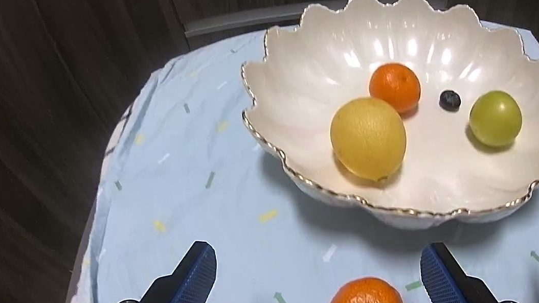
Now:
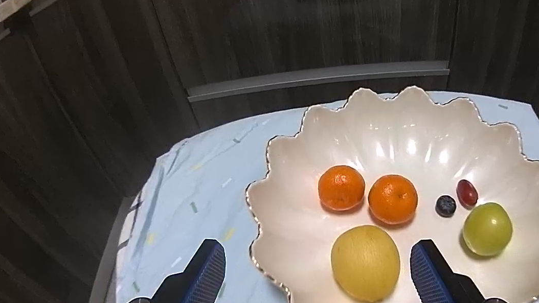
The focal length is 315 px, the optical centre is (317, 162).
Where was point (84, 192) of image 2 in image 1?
[77, 139]
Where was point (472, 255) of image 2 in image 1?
[481, 146]
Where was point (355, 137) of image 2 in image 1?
[354, 35]
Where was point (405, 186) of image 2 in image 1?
[408, 72]
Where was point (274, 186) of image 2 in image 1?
[272, 72]
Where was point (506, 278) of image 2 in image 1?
[518, 169]
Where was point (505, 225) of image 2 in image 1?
[514, 109]
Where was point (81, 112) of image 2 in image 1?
[77, 56]
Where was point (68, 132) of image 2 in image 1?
[63, 77]
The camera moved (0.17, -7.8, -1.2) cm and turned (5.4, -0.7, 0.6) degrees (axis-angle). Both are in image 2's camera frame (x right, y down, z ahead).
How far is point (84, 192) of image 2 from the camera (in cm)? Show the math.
In image 1: (77, 139)
Lens distortion: too large to triangulate
Depth: about 70.2 cm
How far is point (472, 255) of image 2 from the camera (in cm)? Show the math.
In image 1: (481, 146)
Lens distortion: too large to triangulate
Depth: about 25.9 cm
